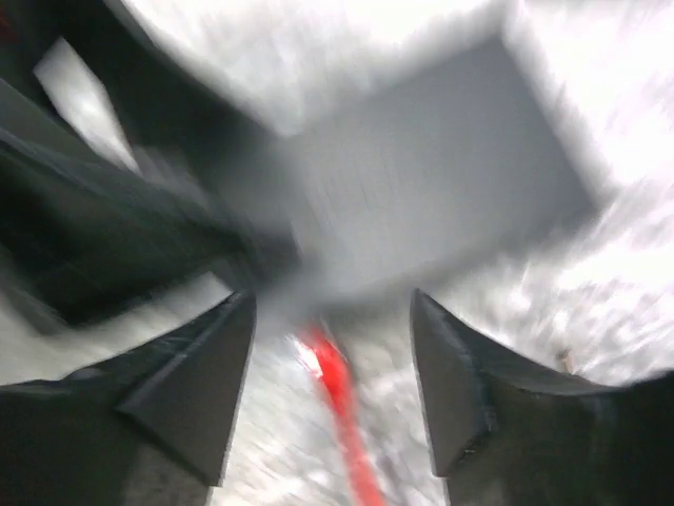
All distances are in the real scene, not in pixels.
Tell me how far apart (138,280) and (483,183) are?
0.502 ft

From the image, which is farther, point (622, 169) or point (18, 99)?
point (622, 169)

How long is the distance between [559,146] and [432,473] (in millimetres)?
161

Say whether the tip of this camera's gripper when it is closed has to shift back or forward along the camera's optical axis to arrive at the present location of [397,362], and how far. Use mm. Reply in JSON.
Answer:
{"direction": "forward", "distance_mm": 46}

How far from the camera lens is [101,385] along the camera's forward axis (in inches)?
2.64

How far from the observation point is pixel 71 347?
0.235 metres

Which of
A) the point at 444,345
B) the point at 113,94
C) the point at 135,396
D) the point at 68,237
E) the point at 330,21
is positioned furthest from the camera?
the point at 330,21

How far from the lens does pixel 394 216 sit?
0.169 m

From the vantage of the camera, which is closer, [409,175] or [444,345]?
[444,345]

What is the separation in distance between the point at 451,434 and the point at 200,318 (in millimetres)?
72

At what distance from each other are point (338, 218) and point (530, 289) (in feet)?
0.305

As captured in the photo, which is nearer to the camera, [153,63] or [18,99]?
[18,99]

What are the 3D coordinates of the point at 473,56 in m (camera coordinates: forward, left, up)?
(0.205, -0.064, 0.097)

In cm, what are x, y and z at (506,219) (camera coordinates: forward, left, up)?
(19.2, -7.5, 1.4)

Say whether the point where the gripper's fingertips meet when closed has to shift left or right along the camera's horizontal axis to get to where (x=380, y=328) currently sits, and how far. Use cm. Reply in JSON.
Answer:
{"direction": "right", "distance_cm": 2.2}

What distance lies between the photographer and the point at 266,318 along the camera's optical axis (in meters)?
0.211

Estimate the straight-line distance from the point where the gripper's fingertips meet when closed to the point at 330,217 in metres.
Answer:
0.041

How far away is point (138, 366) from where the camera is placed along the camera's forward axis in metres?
0.081

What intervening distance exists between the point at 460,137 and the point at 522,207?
0.045 metres

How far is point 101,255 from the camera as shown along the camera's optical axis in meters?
0.128

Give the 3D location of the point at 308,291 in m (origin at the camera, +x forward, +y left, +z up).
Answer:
(0.172, 0.015, -0.017)

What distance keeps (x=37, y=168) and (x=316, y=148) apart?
10.6 cm

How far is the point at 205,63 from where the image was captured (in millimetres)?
237

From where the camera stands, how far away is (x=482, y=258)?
0.193 meters

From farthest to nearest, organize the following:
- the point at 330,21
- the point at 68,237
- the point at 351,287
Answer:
the point at 330,21 → the point at 351,287 → the point at 68,237

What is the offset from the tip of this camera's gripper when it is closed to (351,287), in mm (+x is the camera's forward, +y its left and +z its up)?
(18, -8, 4)

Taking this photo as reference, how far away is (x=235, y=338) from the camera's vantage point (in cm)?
13.0
